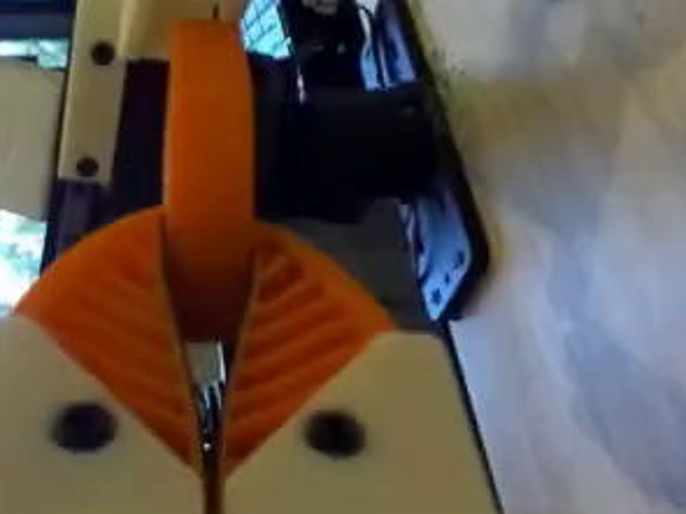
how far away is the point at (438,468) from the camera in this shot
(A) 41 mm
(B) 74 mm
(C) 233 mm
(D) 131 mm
D
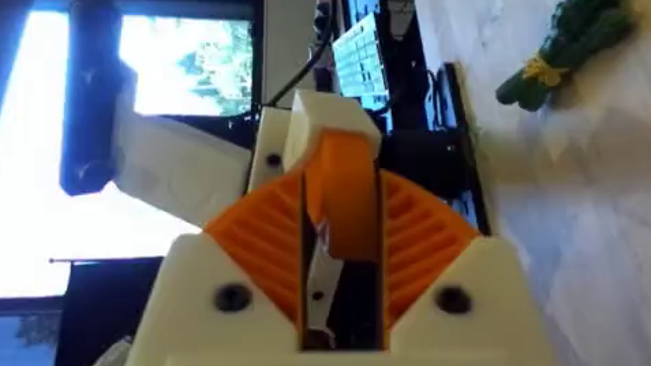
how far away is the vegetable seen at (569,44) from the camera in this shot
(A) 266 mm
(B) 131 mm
A
